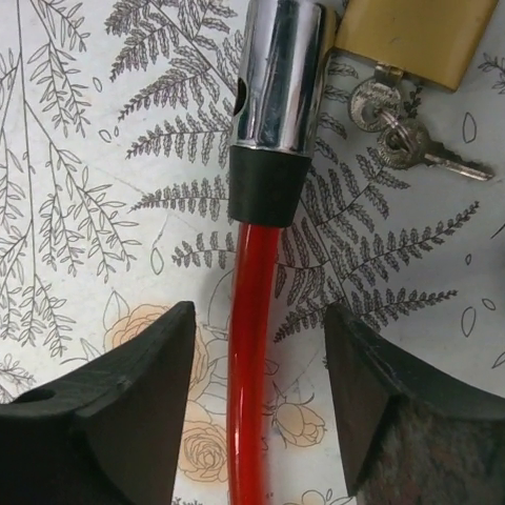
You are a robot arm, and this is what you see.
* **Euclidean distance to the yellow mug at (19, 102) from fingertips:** can't see any yellow mug
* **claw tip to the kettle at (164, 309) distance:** no kettle in view
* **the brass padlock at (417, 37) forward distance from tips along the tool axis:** 41 mm
